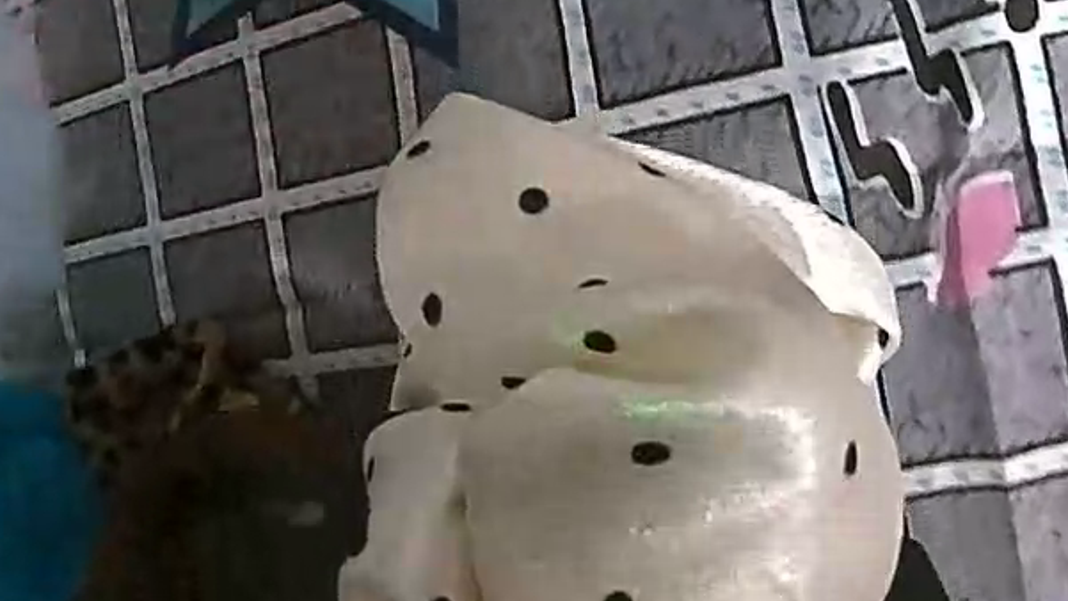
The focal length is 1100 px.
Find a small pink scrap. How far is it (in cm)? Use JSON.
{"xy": [981, 217], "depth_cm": 18.4}
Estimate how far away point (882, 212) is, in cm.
19.1
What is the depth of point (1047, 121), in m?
0.178
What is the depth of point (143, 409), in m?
0.244
